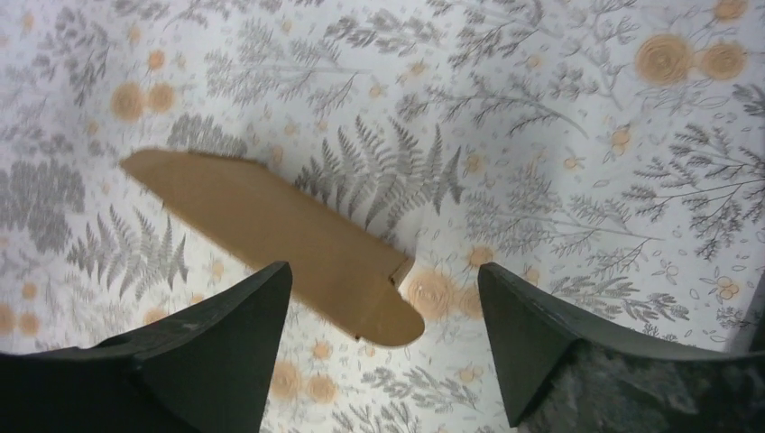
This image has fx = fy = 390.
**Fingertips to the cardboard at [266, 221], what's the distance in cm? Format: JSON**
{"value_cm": 14}

